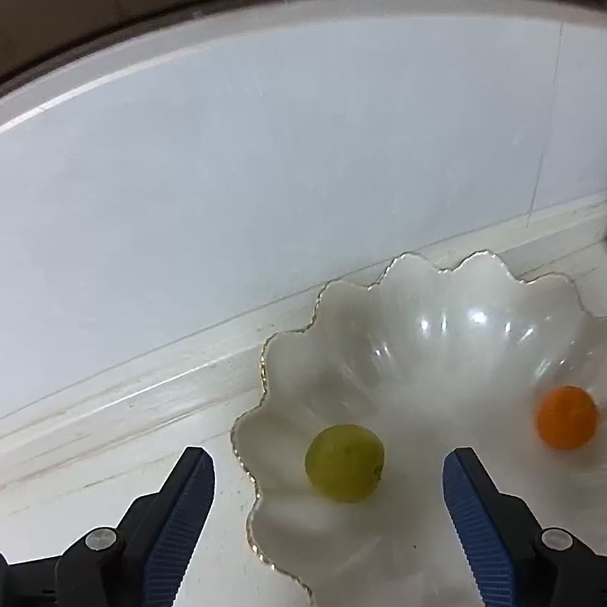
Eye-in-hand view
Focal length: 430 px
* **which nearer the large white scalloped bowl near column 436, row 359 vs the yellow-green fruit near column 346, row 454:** the yellow-green fruit
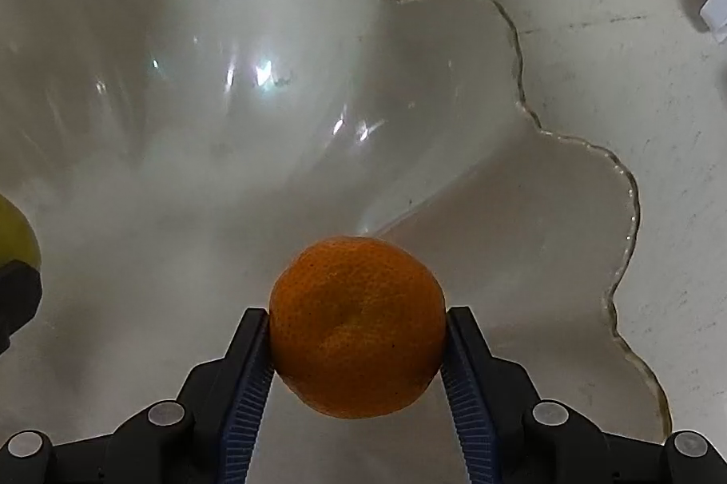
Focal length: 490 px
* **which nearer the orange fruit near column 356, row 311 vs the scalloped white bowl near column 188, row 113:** the orange fruit
